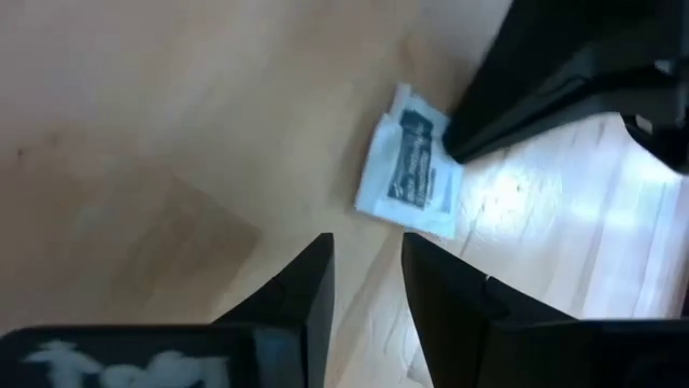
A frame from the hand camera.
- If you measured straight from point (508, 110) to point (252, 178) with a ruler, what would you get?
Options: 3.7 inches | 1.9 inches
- 3.7 inches
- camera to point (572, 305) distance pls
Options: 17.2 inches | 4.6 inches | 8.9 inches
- 8.9 inches
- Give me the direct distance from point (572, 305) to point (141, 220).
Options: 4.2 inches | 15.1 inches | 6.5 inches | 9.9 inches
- 9.9 inches
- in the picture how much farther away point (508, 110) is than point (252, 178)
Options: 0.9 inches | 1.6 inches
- 0.9 inches
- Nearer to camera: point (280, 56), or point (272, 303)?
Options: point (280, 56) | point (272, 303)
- point (272, 303)
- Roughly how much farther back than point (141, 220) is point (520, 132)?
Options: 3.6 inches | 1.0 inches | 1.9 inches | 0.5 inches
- 1.9 inches
